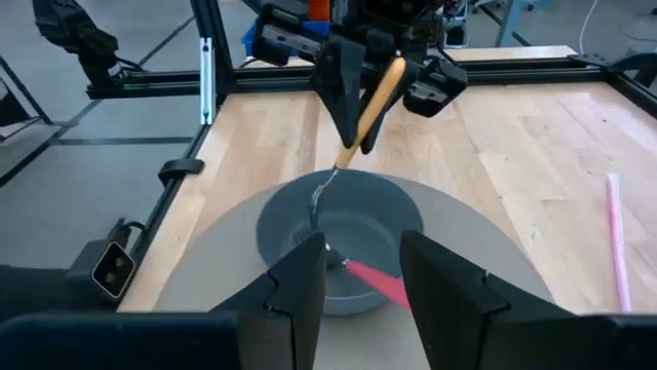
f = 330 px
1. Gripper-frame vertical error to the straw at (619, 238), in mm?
down: 128
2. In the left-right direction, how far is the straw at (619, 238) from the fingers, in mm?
right: 315
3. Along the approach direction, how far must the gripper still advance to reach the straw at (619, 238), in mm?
230
